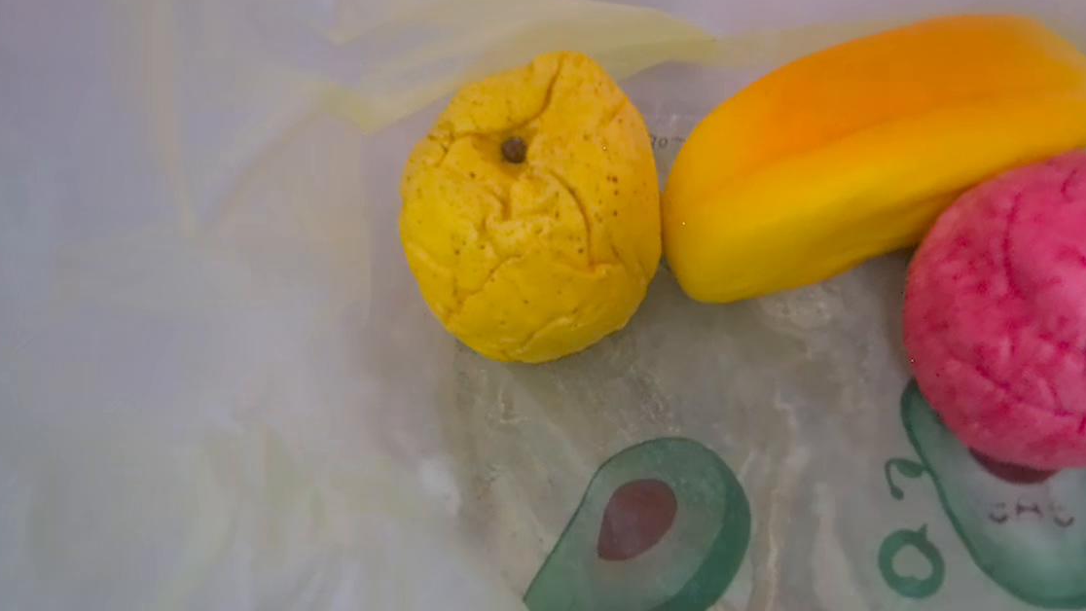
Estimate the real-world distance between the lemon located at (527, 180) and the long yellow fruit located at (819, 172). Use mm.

roughly 70mm

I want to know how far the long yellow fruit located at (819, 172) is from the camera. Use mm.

roughly 159mm

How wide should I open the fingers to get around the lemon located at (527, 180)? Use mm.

roughly 63mm

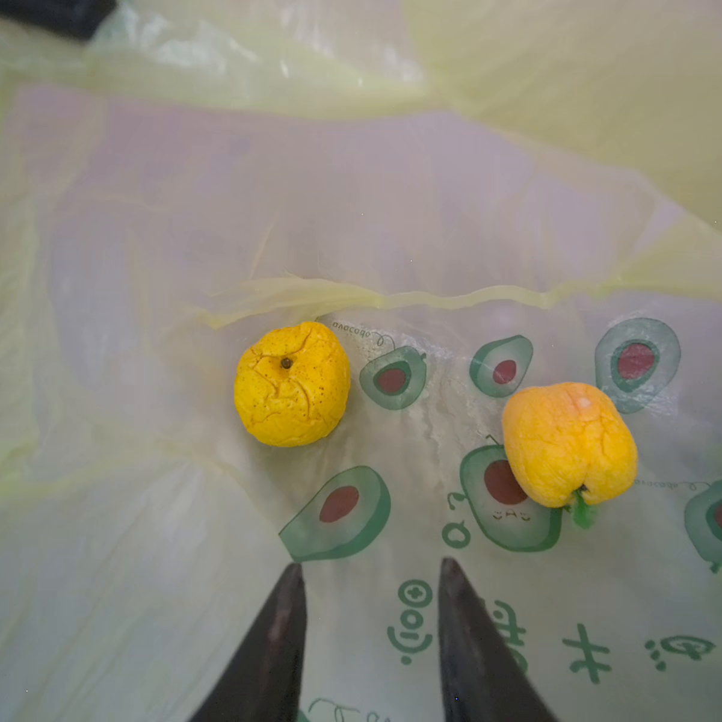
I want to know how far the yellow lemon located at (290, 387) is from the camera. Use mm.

roughly 215mm

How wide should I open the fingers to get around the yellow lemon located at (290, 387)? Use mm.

roughly 65mm

